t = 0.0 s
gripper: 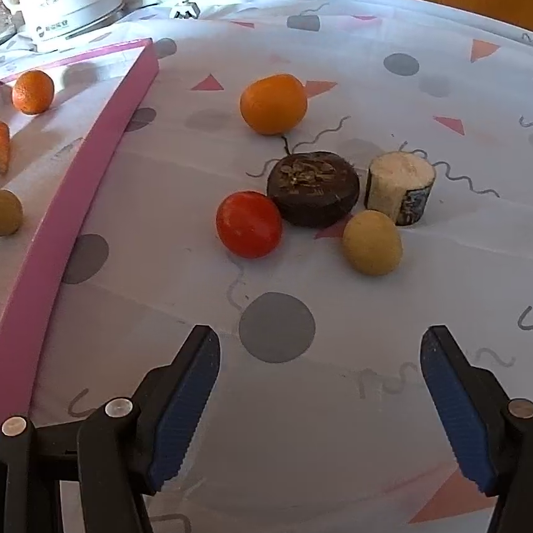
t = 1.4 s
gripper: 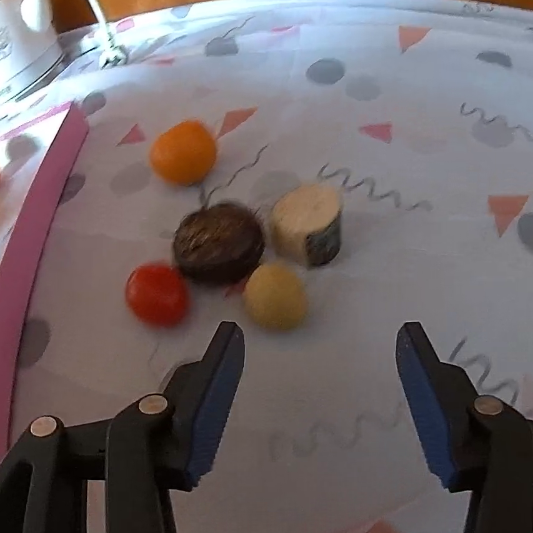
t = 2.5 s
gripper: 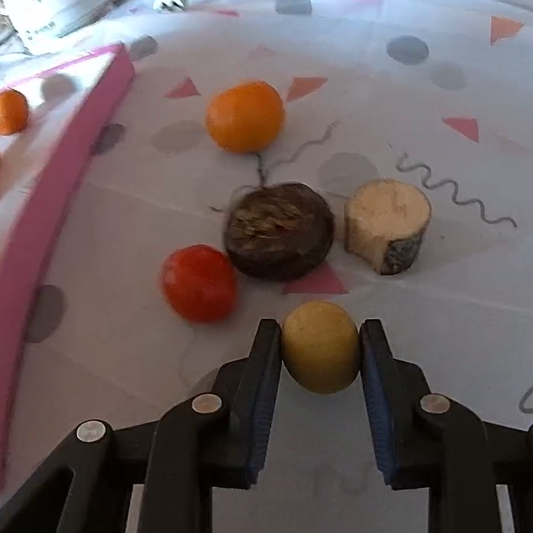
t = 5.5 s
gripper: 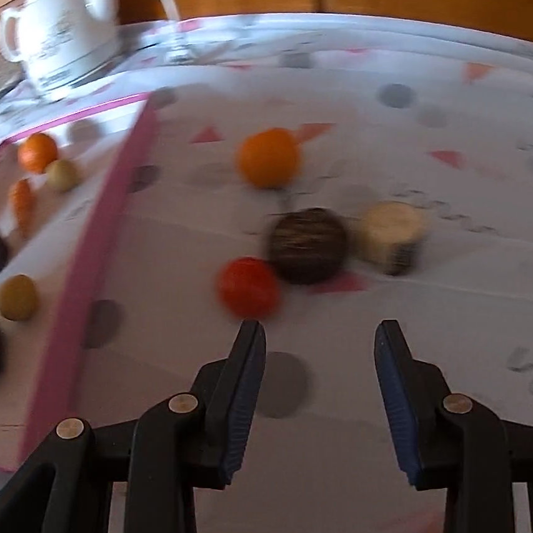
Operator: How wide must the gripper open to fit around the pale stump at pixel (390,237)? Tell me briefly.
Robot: Approximately 34 mm.
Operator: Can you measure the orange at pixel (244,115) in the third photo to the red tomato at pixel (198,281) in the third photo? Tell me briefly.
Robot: About 88 mm, straight-line.
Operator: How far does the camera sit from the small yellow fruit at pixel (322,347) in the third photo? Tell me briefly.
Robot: It's 106 mm away.
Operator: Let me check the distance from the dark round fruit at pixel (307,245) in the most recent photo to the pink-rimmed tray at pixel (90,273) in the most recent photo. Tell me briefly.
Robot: roughly 122 mm
